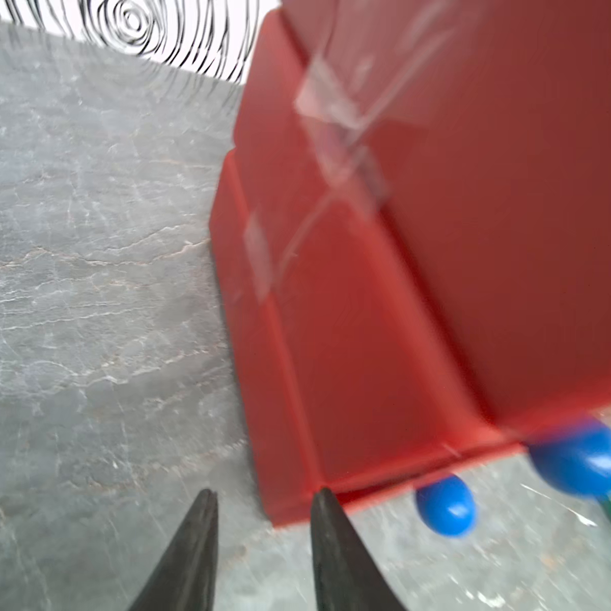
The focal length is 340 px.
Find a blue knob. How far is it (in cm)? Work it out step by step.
Location: (444, 501)
Endpoints: (422, 519), (472, 499)
Size in the image = sqrt((472 - 422)**2 + (519 - 499)**2) = 54 px
True size ~ 2.8 cm
Distance from the camera = focal length * true size / size in the image = 340 * 2.8 / 54 = 17.6 cm
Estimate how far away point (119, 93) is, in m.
0.346
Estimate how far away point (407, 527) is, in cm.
21.8
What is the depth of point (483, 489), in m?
0.254
